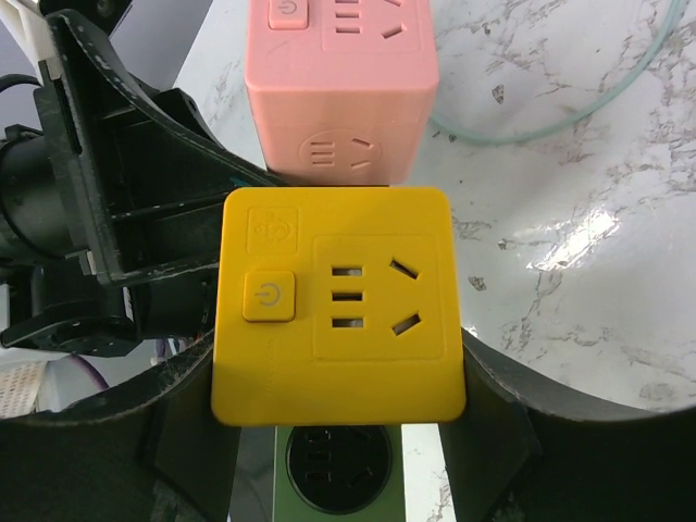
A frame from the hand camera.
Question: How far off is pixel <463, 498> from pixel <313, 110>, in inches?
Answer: I get 4.4 inches.

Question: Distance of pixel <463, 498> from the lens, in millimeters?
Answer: Its depth is about 104 millimeters.

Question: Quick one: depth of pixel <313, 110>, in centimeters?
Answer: Roughly 12.6 centimeters.

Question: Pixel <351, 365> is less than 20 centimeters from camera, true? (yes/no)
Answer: Yes

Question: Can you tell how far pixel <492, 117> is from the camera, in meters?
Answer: Roughly 0.234 meters from the viewpoint.

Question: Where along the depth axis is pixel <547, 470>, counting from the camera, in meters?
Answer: I'd estimate 0.061 meters.

